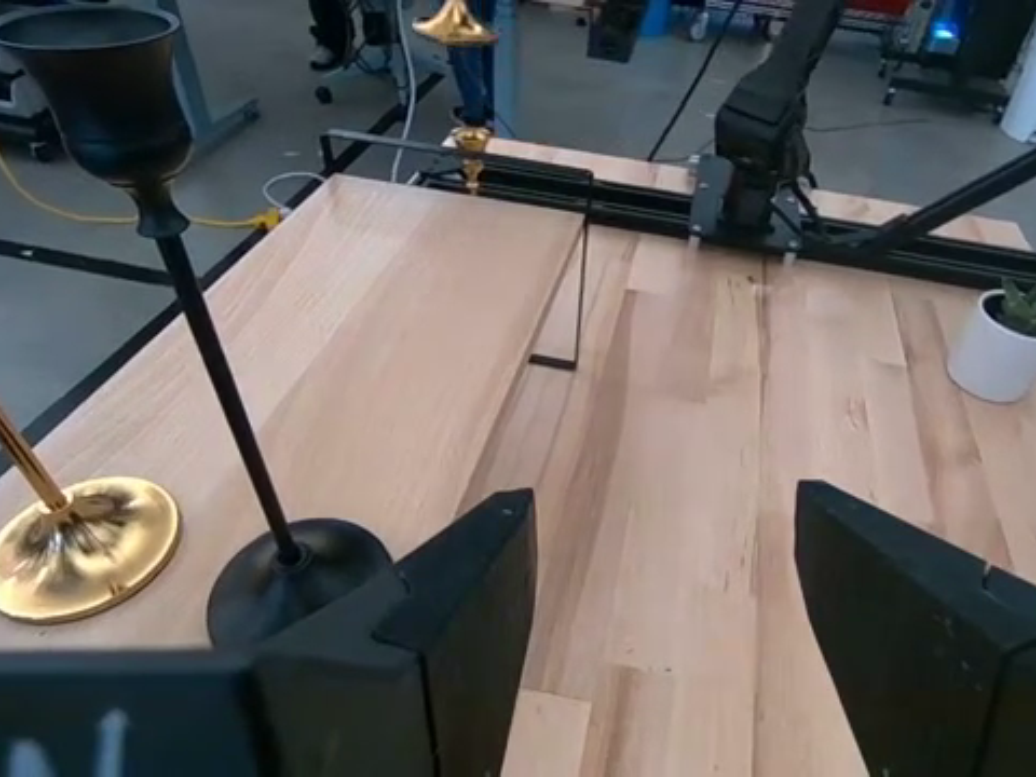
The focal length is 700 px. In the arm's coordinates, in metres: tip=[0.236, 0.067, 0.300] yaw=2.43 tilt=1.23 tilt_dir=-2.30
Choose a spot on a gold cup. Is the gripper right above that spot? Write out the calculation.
Gold cup: at (80, 549)
Spot straight below the gripper: below the image
Gap right in the image ~ -0.206 m
Gap up in the image ~ 0.095 m
Image right, in the arm's axes = (cos(yaw), sin(yaw)) = (cos(2.43), sin(2.43)) = (-0.757, 0.653)
Image up, in the arm's axes = (-sin(yaw), cos(yaw)) = (-0.653, -0.757)
Move = gap right * image right + gap up * image up = -0.206 * (-0.757, 0.653) + 0.095 * (-0.653, -0.757) = (0.094, -0.206) m
Goal = tip + move = (0.236, 0.067) + (0.094, -0.206) = (0.330, -0.139) m
Length of the move = sqrt(0.094**2 + (-0.206)**2) = 0.226 m
Lined up (within 0.02 m)? 0.226 >= 0.02, so no
